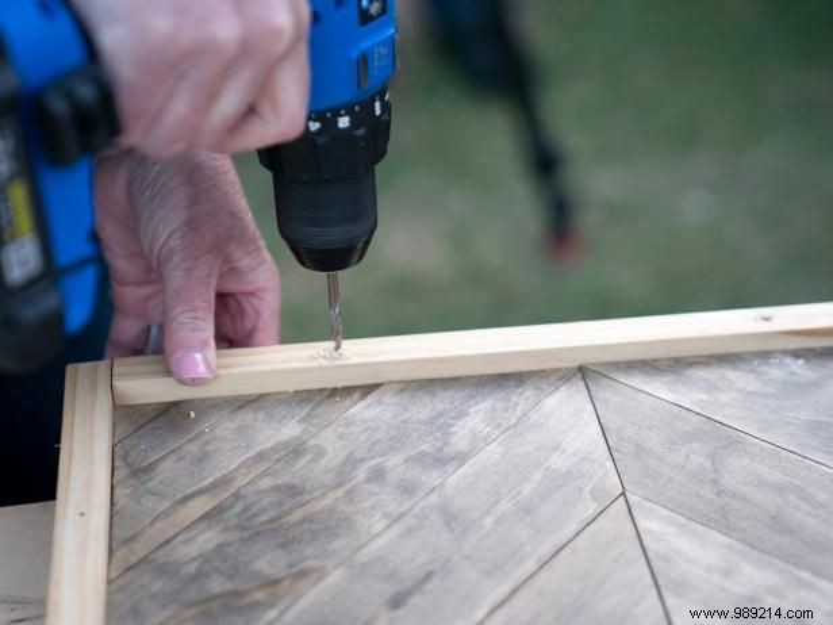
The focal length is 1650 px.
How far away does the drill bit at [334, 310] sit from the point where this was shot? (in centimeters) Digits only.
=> 82.7
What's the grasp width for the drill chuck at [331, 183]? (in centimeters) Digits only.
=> 5.5
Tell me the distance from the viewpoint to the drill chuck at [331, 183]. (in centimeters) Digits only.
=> 76.3
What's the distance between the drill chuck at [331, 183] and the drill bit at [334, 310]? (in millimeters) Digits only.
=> 87
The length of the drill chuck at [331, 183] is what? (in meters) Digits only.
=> 0.079
